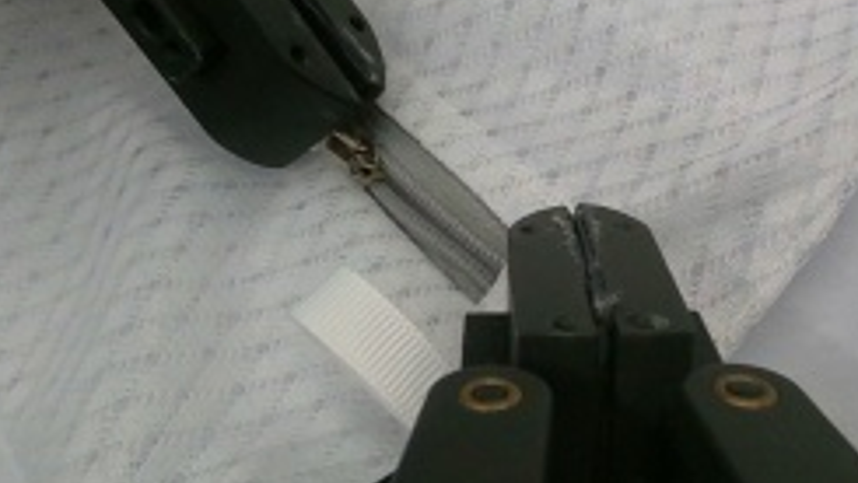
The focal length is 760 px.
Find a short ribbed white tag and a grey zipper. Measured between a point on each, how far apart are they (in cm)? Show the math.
Short ribbed white tag: pixel (369, 341), depth: about 10.2 cm
Grey zipper: pixel (443, 215), depth: about 11.9 cm
Gap in the image plane: about 1.9 cm
Depth gap = 11.9 - 10.2 = 1.7 cm
Distance = sqrt(gap in the image plane^2 + depth gap^2) = sqrt(1.9^2 + 1.7^2) = 2.5 cm
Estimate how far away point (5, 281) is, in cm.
13.4
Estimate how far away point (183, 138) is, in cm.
14.5
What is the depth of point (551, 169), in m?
0.123
